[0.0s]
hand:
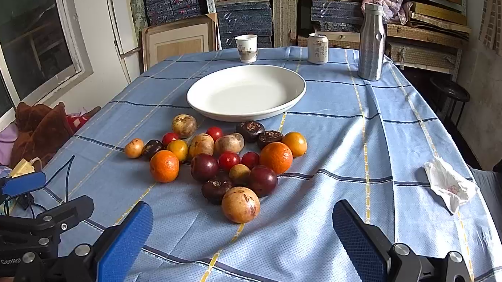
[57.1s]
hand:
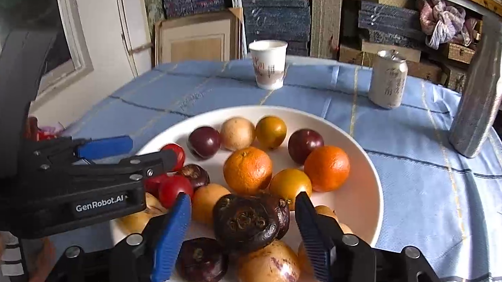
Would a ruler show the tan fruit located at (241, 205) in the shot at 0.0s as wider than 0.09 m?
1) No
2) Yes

1) No

